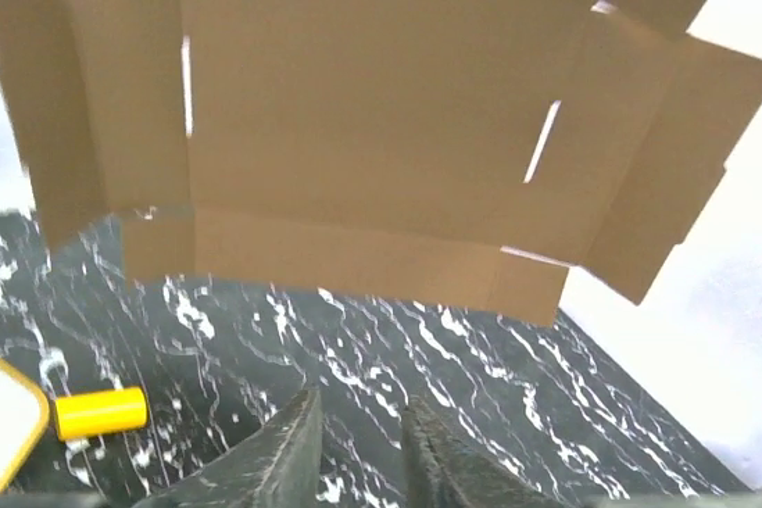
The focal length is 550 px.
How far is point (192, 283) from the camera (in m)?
0.543
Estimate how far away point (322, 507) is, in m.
0.438
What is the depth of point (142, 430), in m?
0.417
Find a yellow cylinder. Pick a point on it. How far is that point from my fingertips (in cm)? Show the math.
Where the fingertips would meet: at (358, 406), depth ≈ 14.9 cm
Yellow cylinder: at (102, 412), depth ≈ 39.4 cm
Forward = object depth − fingertip depth = 39.4 − 14.9 = 24.5 cm
Right of the fingertips ≈ -18.9 cm
Down from the fingertips ≈ 3.7 cm
Total distance = √(forward² + right² + down²) = √(24.5² + (-18.9)² + 3.7²) = 31.2 cm
